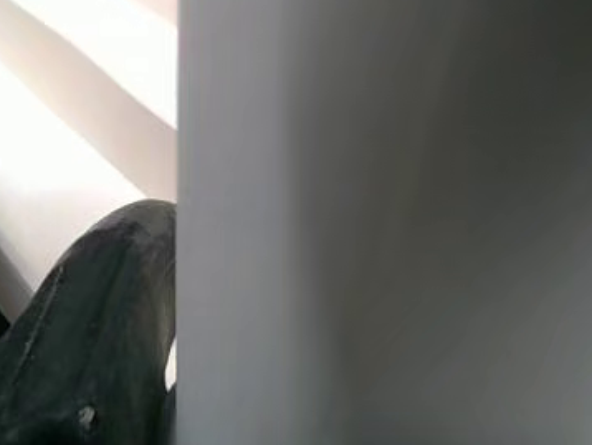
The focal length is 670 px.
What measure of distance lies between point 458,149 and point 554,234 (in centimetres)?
1.1

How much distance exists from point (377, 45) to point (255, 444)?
37mm

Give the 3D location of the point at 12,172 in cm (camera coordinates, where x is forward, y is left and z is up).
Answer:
(15.1, 6.6, 1.1)

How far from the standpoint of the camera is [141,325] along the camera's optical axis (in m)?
0.066

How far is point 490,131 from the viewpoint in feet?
0.173

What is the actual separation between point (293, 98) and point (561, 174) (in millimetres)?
23

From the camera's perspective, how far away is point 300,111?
0.190ft

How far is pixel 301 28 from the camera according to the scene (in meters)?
0.056

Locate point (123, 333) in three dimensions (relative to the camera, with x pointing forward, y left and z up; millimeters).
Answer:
(63, 16, -10)

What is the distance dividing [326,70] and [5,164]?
0.391 ft

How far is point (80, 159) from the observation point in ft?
0.524

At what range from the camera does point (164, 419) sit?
7.0cm

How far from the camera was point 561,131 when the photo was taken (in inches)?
2.06

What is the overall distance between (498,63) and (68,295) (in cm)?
4.5

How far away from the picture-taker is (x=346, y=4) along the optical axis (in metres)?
0.053

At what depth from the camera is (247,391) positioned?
6.4 centimetres

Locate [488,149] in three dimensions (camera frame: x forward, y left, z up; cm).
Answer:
(5.3, -1.5, 0.6)
